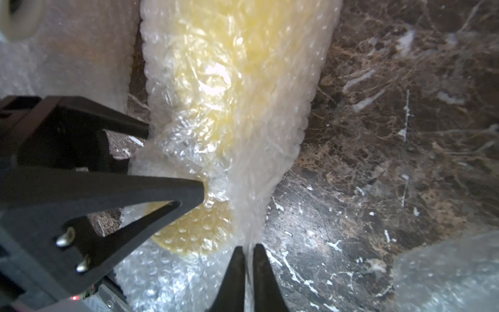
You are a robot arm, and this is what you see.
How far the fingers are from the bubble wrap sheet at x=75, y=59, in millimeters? 188 mm.
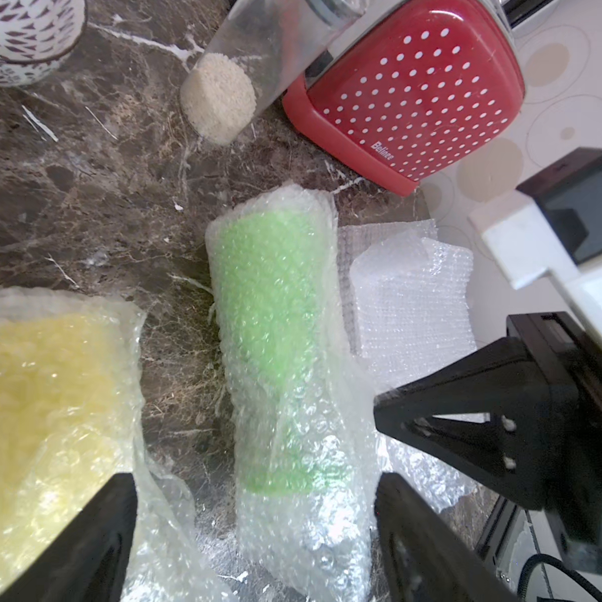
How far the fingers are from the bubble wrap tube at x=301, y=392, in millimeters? 104 mm.
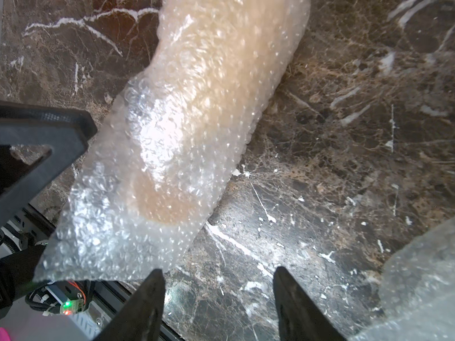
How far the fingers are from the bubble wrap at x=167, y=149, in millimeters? 78 mm.
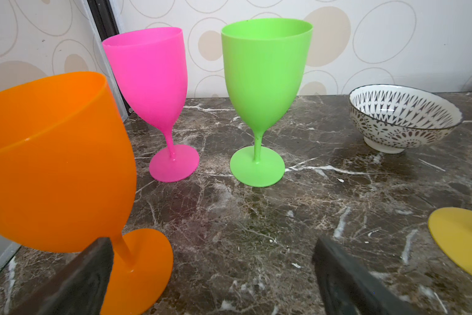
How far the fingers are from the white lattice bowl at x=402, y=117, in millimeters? 350 mm.
